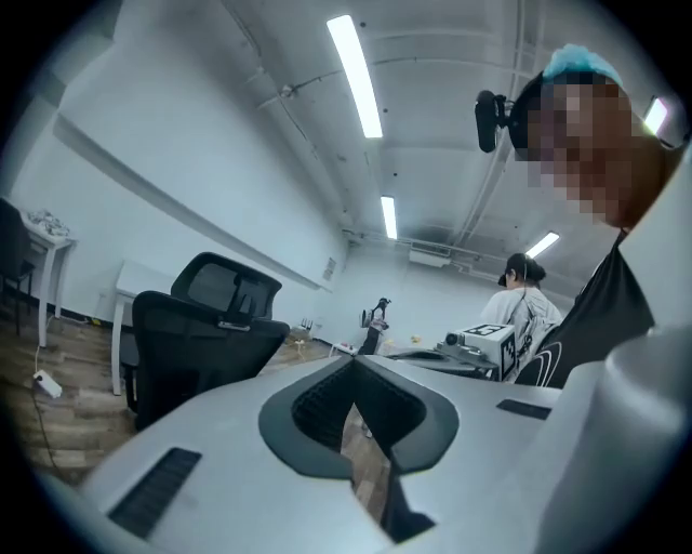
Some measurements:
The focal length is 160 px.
Query: Estimate, in the real 3D scene, the distance from the chair @ column 201, row 326 to the spot at pixel column 398, row 181.
1: 1.53 metres
2: 3.03 metres
3: 0.39 metres
4: 0.77 metres
Result: 2: 3.03 metres
Query: How far is the spot at pixel column 408, row 234 from me, looking through this camera?
1: 7.99 metres
2: 3.72 metres
Result: 2: 3.72 metres
Query: Estimate, in the real 3D scene, the distance from the spot at pixel column 358, row 171 to the spot at pixel column 262, row 232.
1: 0.67 metres
2: 1.31 metres
3: 0.94 metres
4: 1.84 metres
Result: 4: 1.84 metres
Query: Can you see whether the chair @ column 201, row 326 or the spot at pixel column 262, row 232 is farther from the camera?
1: the chair @ column 201, row 326
2: the spot at pixel column 262, row 232
Result: 2: the spot at pixel column 262, row 232
